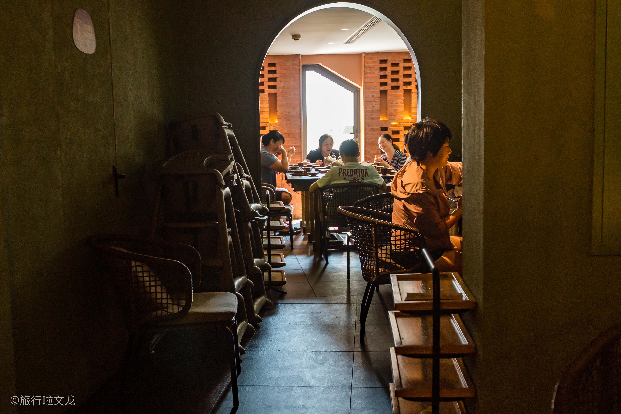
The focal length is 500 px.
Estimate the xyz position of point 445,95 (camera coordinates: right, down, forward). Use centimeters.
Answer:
(116, -95, 424)

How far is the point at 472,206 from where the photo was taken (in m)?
1.79

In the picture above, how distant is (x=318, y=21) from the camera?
27.0ft

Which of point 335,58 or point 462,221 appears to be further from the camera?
point 335,58

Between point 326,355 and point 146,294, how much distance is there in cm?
116

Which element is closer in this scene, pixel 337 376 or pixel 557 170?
pixel 557 170

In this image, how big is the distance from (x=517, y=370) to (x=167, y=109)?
3128mm

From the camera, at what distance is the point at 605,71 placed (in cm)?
155

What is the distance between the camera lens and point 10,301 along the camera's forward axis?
1869 mm

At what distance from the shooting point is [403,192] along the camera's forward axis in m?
2.74

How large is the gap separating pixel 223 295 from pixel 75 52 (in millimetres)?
1384

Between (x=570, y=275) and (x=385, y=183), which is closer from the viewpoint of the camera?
(x=570, y=275)

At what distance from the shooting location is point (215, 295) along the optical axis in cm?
250

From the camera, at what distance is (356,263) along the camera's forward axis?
542 centimetres

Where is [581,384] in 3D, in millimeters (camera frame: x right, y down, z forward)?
(539, 354, 984)

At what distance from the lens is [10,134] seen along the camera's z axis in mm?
1877

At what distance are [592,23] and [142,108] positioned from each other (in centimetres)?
264

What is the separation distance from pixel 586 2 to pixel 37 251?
2225 mm

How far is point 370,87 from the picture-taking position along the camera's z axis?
11.1m

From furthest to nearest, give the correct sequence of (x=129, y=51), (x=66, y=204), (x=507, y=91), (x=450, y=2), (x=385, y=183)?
1. (x=385, y=183)
2. (x=450, y=2)
3. (x=129, y=51)
4. (x=66, y=204)
5. (x=507, y=91)

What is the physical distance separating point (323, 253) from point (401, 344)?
408 centimetres

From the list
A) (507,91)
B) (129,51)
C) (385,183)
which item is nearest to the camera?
(507,91)

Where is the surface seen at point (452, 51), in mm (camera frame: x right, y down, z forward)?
(1204, -1321, 4207)
